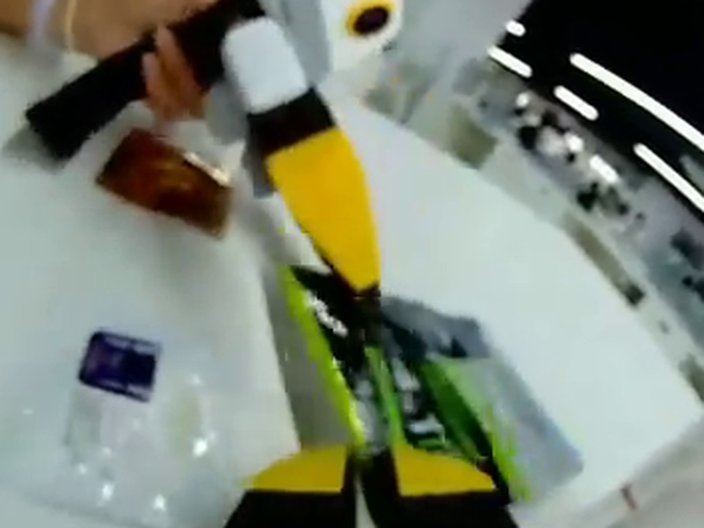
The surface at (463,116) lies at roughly 311 cm from the camera.
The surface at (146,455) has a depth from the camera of 9 cm.
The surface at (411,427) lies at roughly 15 cm from the camera.
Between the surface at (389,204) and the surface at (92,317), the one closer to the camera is the surface at (92,317).
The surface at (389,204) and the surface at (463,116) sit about 310 cm from each other.
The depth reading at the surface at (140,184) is 17 cm.
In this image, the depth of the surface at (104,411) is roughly 9 cm.
